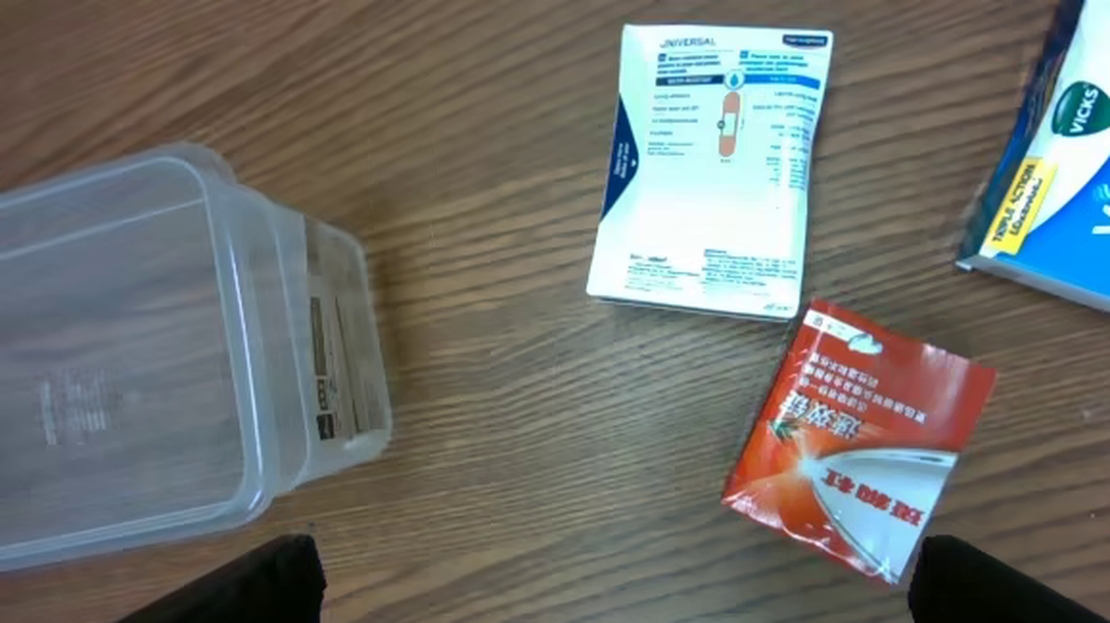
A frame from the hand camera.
Moving sideways, through which edge could the red packet at 875,401 leave the frame after the shorter trip: right or left?
=> right
Rotating the image by a full turn, which half holds the red packet at 875,401, right or left?
=> right
